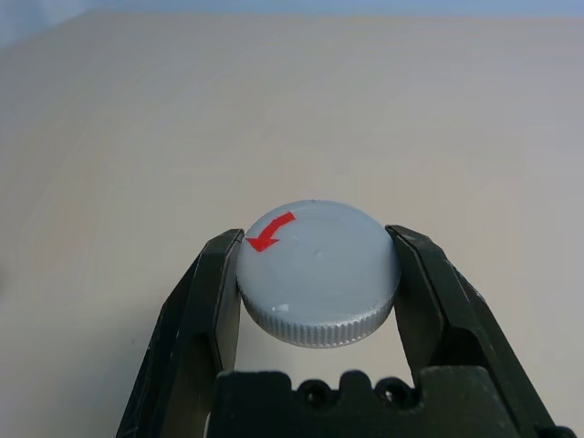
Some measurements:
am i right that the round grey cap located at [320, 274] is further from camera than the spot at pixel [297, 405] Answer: Yes
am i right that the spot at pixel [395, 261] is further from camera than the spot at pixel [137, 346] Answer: No
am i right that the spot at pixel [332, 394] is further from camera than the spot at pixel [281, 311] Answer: No
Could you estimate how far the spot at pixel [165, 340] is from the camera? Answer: It's 76 mm away.
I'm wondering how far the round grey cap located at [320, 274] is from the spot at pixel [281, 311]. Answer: I'd say 16 mm.
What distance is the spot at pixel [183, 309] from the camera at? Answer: Its depth is about 84 mm.
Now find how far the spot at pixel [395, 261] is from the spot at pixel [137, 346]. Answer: Straight line: 169 mm.
